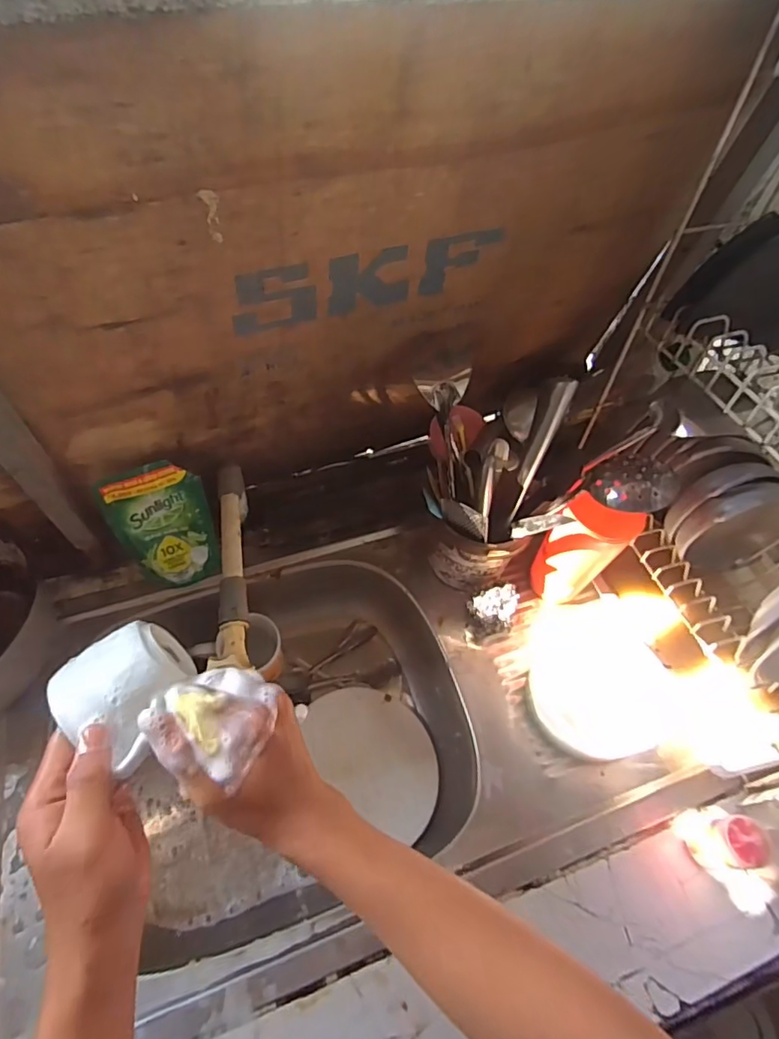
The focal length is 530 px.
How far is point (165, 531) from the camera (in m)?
0.649
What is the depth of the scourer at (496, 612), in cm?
68.4
